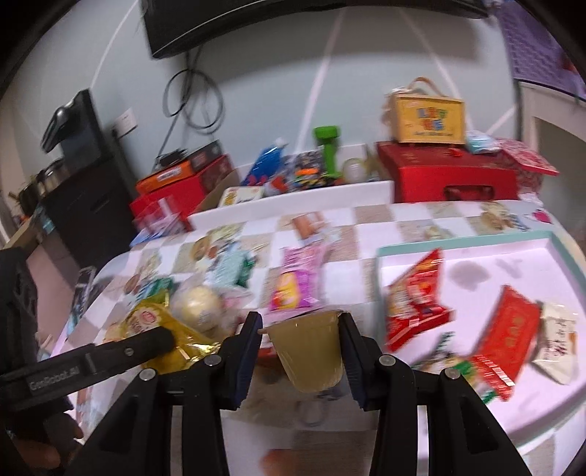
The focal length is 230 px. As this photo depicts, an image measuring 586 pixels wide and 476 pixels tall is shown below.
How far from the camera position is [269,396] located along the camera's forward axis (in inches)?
6.68

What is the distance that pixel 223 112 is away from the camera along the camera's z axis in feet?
1.818

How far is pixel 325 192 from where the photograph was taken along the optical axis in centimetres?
36.9

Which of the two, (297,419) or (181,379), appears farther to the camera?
(297,419)

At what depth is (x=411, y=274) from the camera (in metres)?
0.168

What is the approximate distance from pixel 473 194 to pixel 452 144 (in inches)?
7.30

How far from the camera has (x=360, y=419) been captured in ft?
0.458

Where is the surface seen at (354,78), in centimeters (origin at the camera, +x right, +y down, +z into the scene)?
(15.6, -48.6, 45.0)

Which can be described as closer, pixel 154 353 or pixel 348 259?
pixel 154 353

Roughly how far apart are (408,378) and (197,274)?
0.325 m

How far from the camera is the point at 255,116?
1.840ft

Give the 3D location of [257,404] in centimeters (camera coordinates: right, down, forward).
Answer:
(-3.4, 12.7, 16.5)

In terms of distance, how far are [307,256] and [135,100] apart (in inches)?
33.92

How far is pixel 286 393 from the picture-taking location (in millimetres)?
170

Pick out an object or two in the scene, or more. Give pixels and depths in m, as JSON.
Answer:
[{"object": "green dumbbell", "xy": [328, 147], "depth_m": 0.555}, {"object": "pink packet", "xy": [297, 284], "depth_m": 0.223}, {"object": "blue bag", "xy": [266, 165], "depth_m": 0.577}, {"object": "yellow carry box", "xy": [427, 119], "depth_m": 0.411}, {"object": "tan pudding cup", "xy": [308, 352], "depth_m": 0.102}]

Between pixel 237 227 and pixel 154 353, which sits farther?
pixel 237 227

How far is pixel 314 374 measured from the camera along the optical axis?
0.350 ft

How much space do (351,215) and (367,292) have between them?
144mm
